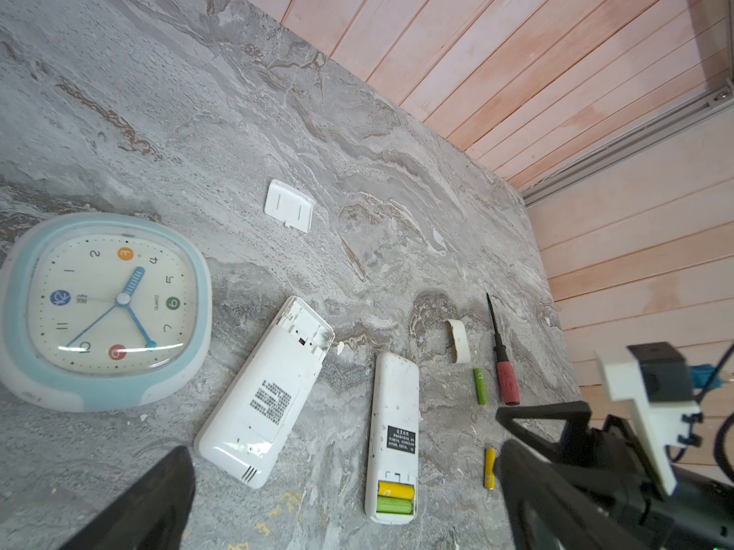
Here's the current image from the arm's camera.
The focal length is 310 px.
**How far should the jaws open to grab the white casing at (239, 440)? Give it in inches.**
2.1 in

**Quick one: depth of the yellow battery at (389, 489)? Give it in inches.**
10.4 in

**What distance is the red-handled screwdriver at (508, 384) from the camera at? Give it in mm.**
433 mm

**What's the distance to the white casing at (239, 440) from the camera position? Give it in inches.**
7.9 in

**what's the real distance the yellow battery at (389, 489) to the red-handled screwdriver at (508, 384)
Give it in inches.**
10.1 in

